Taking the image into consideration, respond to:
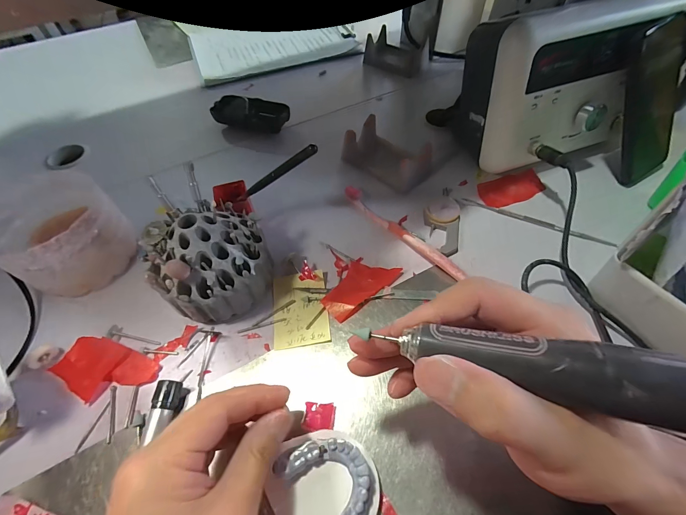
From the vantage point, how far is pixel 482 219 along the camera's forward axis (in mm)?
360

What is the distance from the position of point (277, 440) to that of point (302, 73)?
0.570 meters

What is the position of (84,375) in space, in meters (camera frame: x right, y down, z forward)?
(-0.219, 0.100, 0.268)

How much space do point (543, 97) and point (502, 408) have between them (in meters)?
0.344

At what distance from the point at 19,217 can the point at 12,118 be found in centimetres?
28.4

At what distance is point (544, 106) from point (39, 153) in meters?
0.646

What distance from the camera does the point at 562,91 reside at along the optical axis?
337 mm

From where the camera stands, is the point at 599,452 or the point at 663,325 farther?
the point at 663,325

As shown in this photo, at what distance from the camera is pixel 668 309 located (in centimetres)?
23.2

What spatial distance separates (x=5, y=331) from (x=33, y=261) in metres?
0.171

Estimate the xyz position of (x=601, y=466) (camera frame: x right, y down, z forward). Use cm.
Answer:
(10.1, 8.2, 12.4)

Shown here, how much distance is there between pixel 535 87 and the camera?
0.321 meters

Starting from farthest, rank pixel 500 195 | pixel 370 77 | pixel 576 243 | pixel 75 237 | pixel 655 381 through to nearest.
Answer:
pixel 370 77 > pixel 500 195 > pixel 576 243 > pixel 75 237 > pixel 655 381

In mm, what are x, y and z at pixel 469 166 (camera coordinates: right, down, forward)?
(161, -116, 404)

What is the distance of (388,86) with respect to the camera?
0.540 meters

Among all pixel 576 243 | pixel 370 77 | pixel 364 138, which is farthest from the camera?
pixel 370 77

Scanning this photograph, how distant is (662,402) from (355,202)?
0.995ft

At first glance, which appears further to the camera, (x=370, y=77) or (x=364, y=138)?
(x=370, y=77)

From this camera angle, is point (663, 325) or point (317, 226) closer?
point (663, 325)

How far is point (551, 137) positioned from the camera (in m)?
0.372

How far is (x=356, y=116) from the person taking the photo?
1.577 ft

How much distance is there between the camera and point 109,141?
0.470m

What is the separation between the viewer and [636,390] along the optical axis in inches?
4.35
